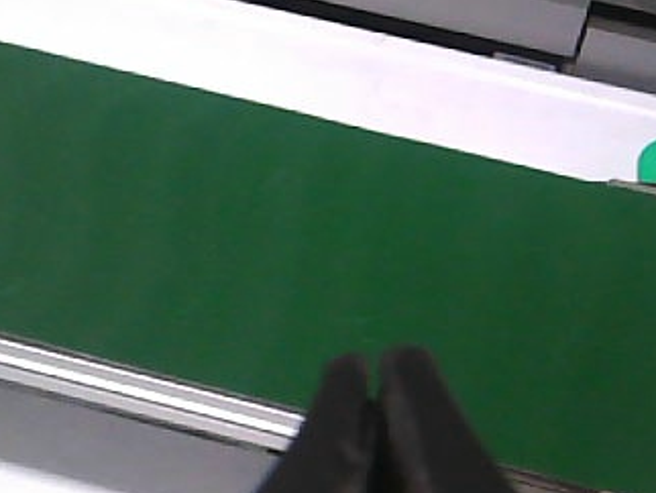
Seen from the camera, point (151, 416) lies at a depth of 334 mm.
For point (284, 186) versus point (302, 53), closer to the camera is point (284, 186).
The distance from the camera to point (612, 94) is 585 mm.
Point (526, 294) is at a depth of 367 mm.
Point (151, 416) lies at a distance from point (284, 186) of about 106 mm.
